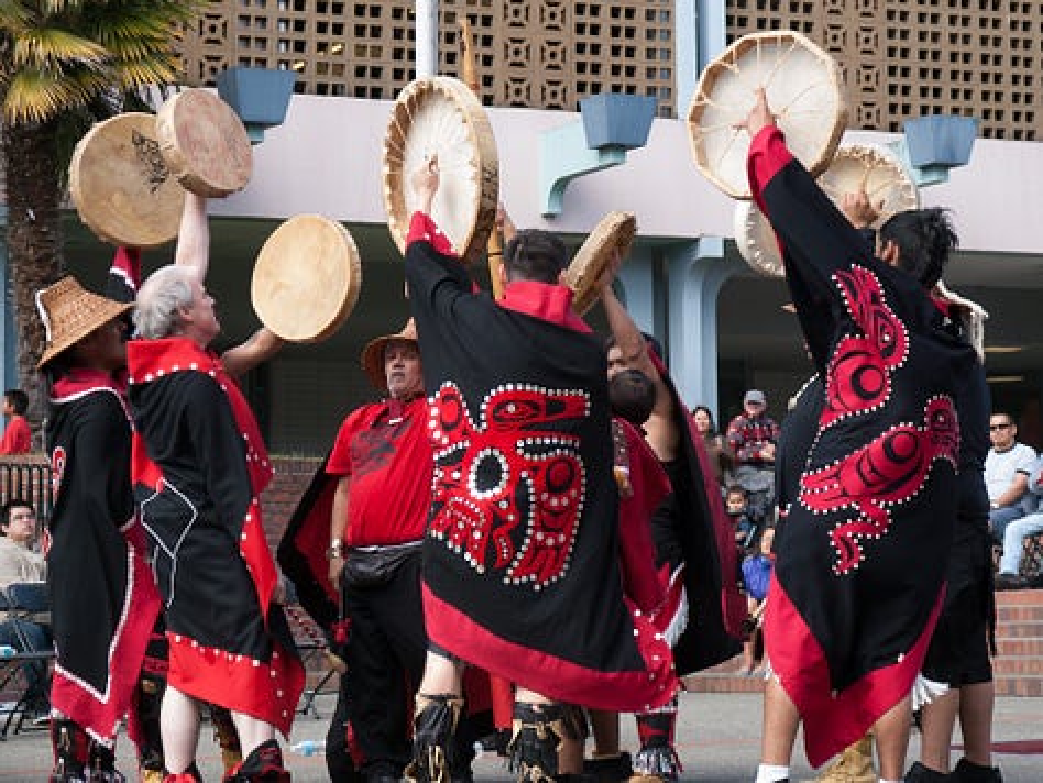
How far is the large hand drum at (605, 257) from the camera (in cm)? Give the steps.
Endpoints: (633, 214), (574, 311)
True span ≈ 37.5 cm
Span in pixels = sqrt((633 - 574)^2 + (311 - 214)^2) = 114 px
Focal length ≈ 2440 px
Depth = focal length * true span / span in pixels = 2440 * 37.5 / 114 = 802.6 cm
